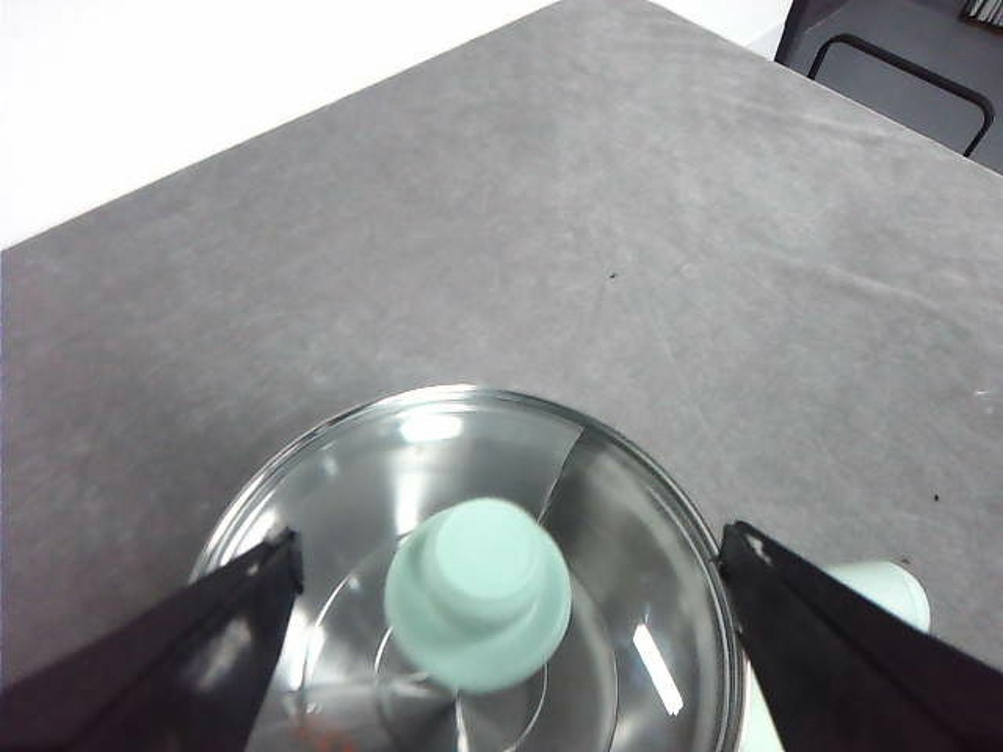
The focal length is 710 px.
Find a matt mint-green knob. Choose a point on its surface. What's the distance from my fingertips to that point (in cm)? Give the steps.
Where the fingertips would meet: pixel (518, 547), depth ≈ 12.3 cm
Matt mint-green knob: pixel (478, 583), depth ≈ 17.1 cm
Ahead = object depth - fingertip depth = 17.1 - 12.3 = 4.8 cm
Right of the fingertips ≈ -0.9 cm
Down from the fingertips ≈ 2.0 cm
Straight-line distance = √(ahead² + right² + down²) = √(4.8² + (-0.9)² + 2.0²) = 5.3 cm
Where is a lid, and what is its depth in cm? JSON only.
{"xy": [405, 458], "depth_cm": 24.2}
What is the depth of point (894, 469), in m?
0.431
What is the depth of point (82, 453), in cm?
37.8
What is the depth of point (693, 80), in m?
0.687
